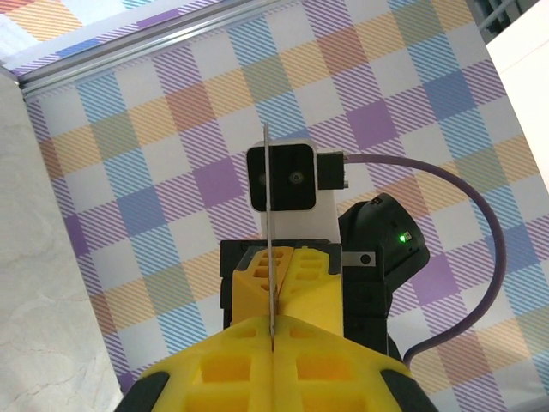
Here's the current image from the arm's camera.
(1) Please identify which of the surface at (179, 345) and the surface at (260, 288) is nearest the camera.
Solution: the surface at (260, 288)
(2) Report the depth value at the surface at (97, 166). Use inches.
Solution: 28.7 inches
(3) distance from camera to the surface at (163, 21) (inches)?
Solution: 27.8 inches
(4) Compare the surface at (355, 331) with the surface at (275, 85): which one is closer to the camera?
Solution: the surface at (355, 331)
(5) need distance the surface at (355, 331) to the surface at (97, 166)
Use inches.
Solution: 27.5 inches
